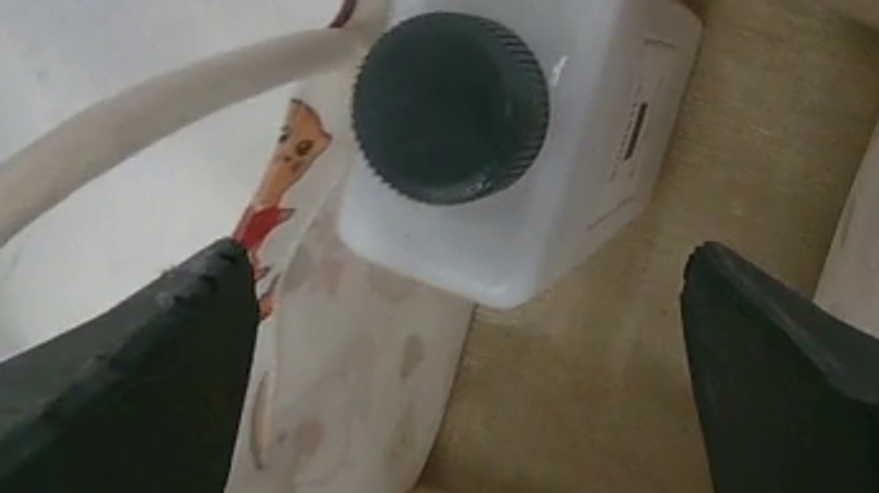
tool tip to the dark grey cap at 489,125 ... 3.3 cm
